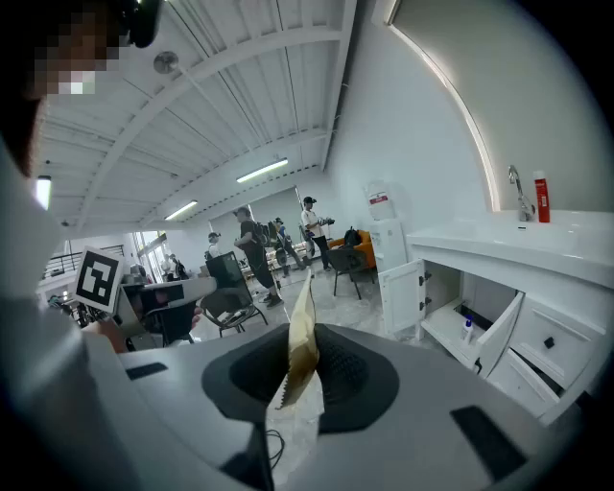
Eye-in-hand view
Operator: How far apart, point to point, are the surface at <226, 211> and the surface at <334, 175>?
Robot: Close to 3.31 metres.
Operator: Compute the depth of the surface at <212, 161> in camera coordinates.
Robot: Close to 2.31 metres.
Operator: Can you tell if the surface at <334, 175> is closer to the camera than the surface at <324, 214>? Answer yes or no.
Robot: Yes
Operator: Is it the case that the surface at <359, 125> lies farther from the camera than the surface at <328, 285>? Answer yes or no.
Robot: No
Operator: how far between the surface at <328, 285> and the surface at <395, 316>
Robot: ~1.73 metres
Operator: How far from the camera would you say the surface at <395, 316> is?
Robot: I'd estimate 0.79 metres.
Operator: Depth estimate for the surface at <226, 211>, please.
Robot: 4.08 metres.
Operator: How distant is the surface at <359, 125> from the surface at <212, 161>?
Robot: 2.66 metres
